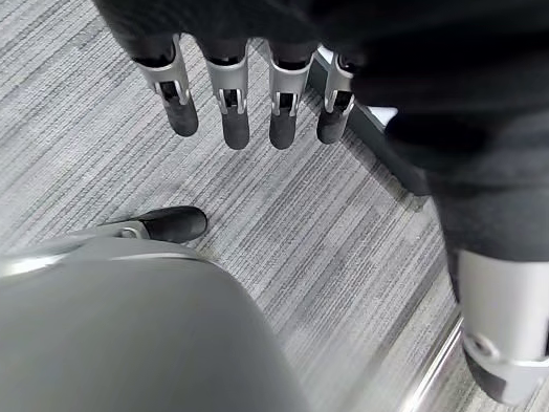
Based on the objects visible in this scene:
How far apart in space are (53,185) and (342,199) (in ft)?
1.570

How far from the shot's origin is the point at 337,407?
61.9 cm

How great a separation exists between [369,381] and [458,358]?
0.672 feet

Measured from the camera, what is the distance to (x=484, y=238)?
6.5 centimetres

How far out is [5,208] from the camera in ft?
1.565

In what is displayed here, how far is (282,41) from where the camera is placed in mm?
82

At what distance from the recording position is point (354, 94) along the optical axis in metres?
0.070

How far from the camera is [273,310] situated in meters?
0.585

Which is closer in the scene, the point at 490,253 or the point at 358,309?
the point at 490,253

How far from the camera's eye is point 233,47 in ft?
0.411

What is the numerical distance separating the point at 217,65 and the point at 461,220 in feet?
0.369

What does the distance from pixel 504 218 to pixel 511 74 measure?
0.026 metres

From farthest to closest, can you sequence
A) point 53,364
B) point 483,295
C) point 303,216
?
point 303,216, point 53,364, point 483,295

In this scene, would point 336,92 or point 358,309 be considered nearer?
point 336,92

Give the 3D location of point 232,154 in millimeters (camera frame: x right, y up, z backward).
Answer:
(-74, 89, -568)

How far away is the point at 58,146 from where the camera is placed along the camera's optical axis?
494 mm

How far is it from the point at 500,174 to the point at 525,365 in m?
0.052

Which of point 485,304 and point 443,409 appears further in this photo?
point 443,409

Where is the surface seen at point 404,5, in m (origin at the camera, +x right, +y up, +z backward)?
(0.019, 0.030, -0.050)

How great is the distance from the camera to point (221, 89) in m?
0.153

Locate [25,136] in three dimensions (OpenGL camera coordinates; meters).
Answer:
(-0.367, 0.102, -0.482)

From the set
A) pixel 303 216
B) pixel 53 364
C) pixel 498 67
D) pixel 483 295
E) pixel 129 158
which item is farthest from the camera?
pixel 303 216

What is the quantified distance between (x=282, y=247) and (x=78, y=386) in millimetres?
474
